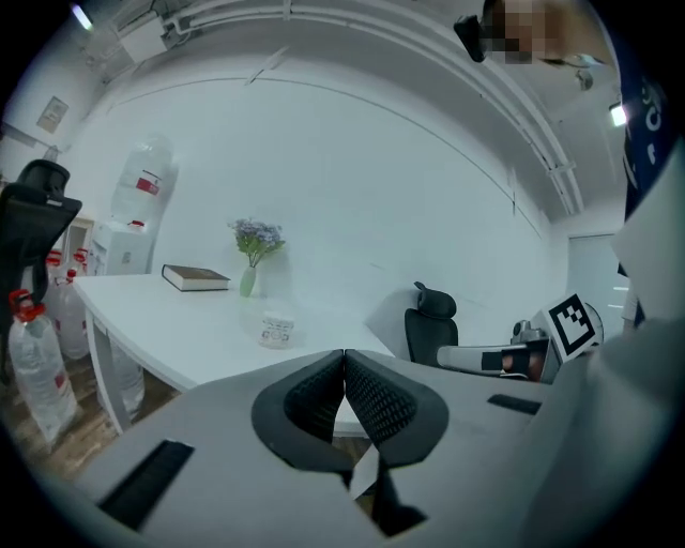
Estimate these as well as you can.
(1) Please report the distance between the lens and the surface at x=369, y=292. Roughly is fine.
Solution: 85 cm from the camera.
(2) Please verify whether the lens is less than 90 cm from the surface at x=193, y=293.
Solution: yes
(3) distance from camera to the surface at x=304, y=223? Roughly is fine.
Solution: It's roughly 79 cm from the lens.
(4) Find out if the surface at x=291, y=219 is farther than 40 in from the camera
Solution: no
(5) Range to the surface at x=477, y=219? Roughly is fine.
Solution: Maybe 98 cm.
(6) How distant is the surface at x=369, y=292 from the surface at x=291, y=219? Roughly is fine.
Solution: ~56 cm
